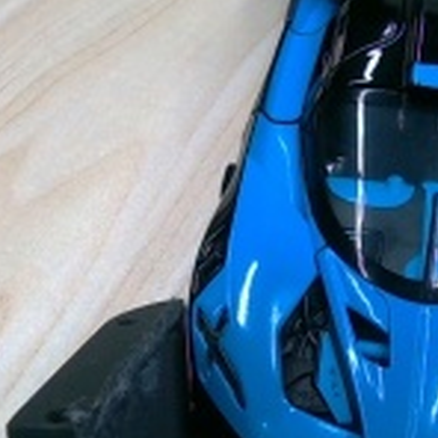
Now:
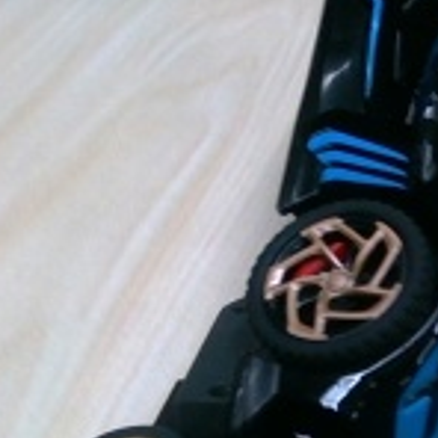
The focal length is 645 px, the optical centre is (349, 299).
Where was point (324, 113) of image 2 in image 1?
moved
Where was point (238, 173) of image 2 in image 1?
hidden
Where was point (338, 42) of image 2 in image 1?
moved
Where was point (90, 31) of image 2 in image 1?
out of view
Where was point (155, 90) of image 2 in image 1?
out of view
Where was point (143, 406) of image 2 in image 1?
hidden
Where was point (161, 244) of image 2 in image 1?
hidden
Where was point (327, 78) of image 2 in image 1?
moved
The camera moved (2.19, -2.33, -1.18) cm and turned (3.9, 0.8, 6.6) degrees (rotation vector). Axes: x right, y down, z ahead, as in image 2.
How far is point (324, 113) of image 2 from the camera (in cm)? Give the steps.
Same point in image 1: it moved, so can't triangulate
Depth: about 8.8 cm
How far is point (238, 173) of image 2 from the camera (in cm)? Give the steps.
Same point in image 1: hidden, so can't triangulate
Depth: about 17.2 cm
